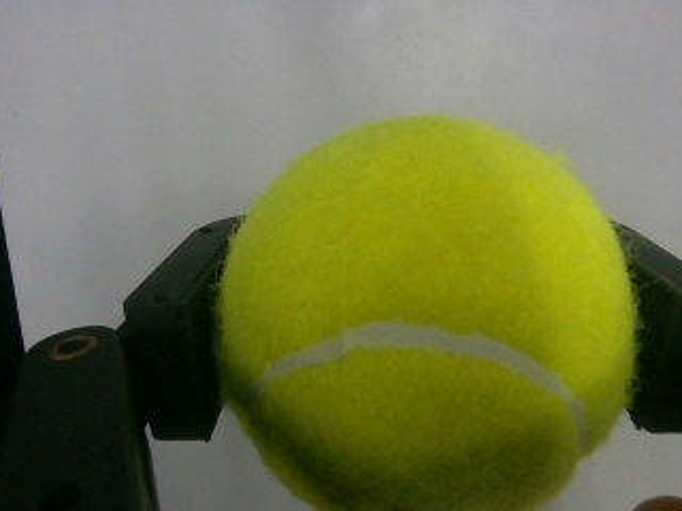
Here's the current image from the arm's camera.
Out of the point at 612,111 and the fuzzy yellow-green tennis ball seen at 425,320, which is closer in? Answer: the fuzzy yellow-green tennis ball seen at 425,320
How far back from the lens is the point at 145,284, in inches? No need to be exact. Answer: 3in
distance camera the point at 37,56
Report lengths in inches. No need to be exact. Answer: 6in
Tell me how far into the scene the point at 493,43 sits, measured from the camera. Report lengths in inches. No need to be exact. Answer: 5in
Roughly how far is the fuzzy yellow-green tennis ball seen at 425,320 from the point at 37,56 in the actual scene, in inches? No need to be exact. Answer: 7in
Compute the depth of the point at 657,426 in camera coordinates. Report lengths in inches. No need to be exact. Answer: 3in
